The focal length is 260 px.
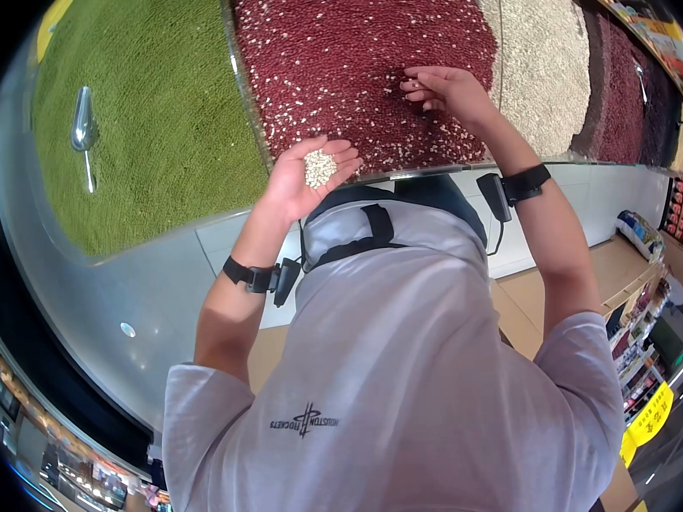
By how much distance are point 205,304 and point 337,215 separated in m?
0.268

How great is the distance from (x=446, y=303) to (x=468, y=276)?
0.088 m

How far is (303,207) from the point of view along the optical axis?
1.180 feet

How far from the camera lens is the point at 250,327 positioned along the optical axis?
0.357m

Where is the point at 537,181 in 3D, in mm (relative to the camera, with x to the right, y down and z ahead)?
(249, -99, 259)

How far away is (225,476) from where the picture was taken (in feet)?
0.476

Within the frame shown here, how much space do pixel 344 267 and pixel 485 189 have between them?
0.743ft

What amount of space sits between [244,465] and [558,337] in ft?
1.097

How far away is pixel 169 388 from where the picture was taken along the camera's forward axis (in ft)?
0.714

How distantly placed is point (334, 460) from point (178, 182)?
493mm

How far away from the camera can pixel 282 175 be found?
319 millimetres

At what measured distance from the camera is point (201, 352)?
0.316 metres

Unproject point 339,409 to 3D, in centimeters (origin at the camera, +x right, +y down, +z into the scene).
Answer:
(-0.3, 12.3, 18.6)

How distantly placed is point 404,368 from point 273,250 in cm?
23.6

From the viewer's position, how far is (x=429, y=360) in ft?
0.722

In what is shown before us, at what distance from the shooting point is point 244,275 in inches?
12.86

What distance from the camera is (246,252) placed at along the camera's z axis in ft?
1.121

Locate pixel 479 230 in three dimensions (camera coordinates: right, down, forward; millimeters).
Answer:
(286, -56, 494)
